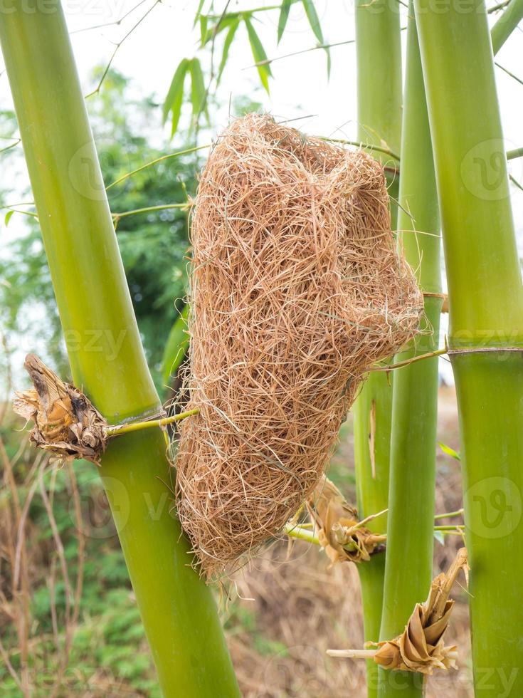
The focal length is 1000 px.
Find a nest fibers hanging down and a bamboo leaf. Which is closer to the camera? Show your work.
Nest fibers hanging down: at (280, 327), depth ≈ 44.9 cm
Bamboo leaf: at (258, 53), depth ≈ 72.9 cm
Comparison: 44.9 < 72.9
Closer: nest fibers hanging down
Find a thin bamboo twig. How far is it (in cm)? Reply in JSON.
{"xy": [148, 424], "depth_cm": 44.3}
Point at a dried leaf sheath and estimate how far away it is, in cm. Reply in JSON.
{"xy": [420, 632], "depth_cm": 46.3}
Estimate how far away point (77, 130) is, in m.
0.443
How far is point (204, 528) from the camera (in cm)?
46.6
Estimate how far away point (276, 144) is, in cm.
47.6
